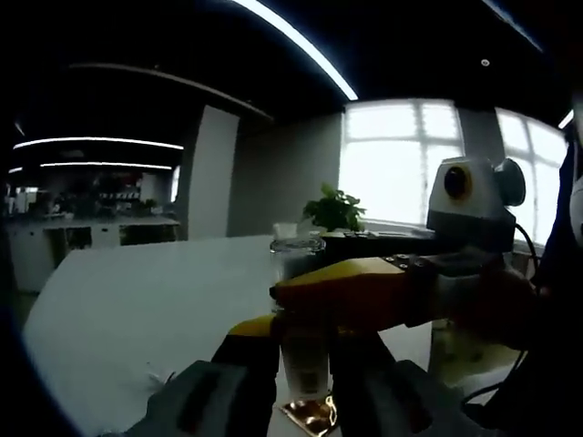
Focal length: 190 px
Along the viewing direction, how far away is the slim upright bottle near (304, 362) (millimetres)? 94 millimetres
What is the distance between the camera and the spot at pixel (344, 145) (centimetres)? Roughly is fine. 251 centimetres
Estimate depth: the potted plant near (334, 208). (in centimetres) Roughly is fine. 104 centimetres
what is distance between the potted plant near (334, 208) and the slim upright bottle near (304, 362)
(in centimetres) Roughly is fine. 98 centimetres
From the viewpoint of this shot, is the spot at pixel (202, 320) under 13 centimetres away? nope
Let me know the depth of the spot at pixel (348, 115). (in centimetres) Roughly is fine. 245 centimetres
